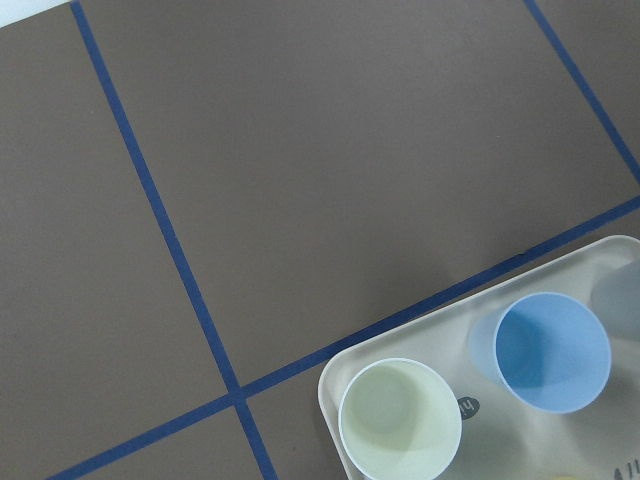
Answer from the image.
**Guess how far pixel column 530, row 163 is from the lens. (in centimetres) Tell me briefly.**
About 41.7 centimeters from the camera.

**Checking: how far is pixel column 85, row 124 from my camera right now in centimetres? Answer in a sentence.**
The camera is 41.2 centimeters from pixel column 85, row 124.

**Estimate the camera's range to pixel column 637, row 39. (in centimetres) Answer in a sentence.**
I'd say 44.5 centimeters.

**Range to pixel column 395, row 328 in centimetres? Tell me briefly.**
Around 37.2 centimeters.

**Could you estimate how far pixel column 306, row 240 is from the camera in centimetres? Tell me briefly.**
Estimated at 39.7 centimeters.

